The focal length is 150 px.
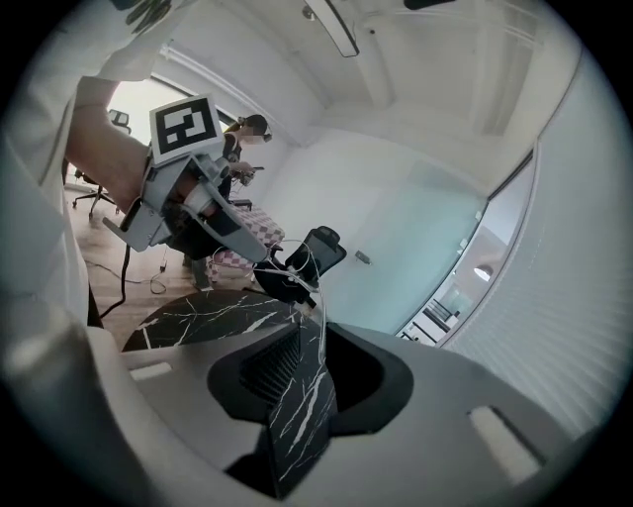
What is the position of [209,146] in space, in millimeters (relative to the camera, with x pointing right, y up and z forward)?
(-94, 92, 99)

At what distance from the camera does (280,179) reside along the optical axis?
2.547 metres

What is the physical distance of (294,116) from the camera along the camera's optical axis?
6.814 ft

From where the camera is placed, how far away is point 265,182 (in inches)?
104.58

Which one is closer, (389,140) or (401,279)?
(401,279)

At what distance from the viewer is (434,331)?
4.728 ft

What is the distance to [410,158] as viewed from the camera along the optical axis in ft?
4.814

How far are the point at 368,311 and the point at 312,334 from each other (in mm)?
1185

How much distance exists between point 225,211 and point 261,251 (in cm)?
5.9

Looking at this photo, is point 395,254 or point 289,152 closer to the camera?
point 395,254

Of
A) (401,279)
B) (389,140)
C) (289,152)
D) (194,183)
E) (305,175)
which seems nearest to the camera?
(194,183)

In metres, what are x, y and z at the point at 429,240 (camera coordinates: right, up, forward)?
(1.187, 0.106, 1.333)

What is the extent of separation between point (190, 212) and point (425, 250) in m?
1.766

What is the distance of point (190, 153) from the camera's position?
90mm

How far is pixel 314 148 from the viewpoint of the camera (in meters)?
2.246

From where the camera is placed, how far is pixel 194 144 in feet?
0.291

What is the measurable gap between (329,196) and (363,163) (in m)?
0.638

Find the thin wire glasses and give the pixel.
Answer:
(321, 313)
